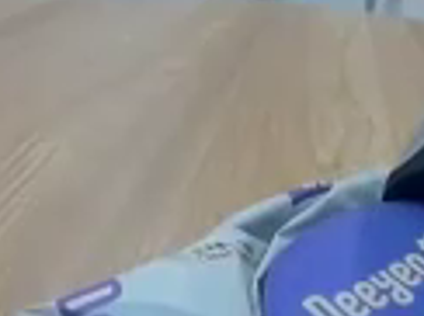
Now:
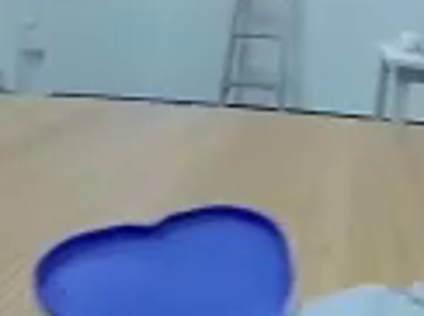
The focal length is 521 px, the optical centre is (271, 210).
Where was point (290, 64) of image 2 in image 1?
out of view
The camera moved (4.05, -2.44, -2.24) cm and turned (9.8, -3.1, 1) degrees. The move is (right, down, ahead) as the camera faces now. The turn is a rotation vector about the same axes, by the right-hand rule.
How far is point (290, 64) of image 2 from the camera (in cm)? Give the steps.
Same point in image 1: out of view, so can't triangulate
Estimated depth ≈ 382.2 cm
